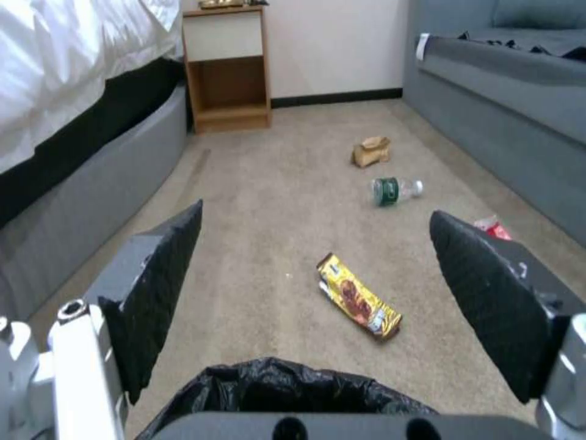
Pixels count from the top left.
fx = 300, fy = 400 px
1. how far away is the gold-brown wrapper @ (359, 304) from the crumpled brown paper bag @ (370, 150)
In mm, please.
It's about 648 millimetres.
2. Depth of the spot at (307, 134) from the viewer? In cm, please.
It's roughly 144.9 centimetres from the lens.
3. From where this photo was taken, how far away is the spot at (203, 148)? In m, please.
I'd say 1.397 metres.
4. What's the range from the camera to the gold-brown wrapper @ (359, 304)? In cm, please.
62.3 centimetres from the camera.
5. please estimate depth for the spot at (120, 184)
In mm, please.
About 896 millimetres.
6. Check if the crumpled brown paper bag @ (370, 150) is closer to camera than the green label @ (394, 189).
No.
